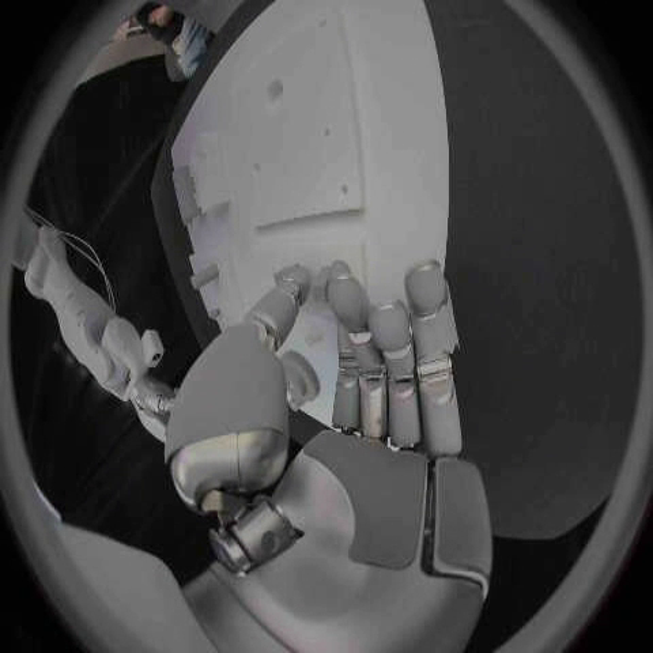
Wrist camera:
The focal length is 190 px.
Behind pixel (370, 259), at a greater camera distance, sits pixel (250, 267), by 7.4 cm.
The distance separating pixel (463, 293) and pixel (370, 259) is roughly 6.6 cm.
When pixel (240, 148) and pixel (433, 219) are compared by camera distance, the farther is pixel (240, 148).
Measured from the camera, pixel (333, 189) is 10.8 cm away.
Checking pixel (256, 238) against pixel (463, 293), the one with less depth is pixel (463, 293).
The estimated distance from pixel (250, 267) to pixel (333, 189) is 13.0 cm.
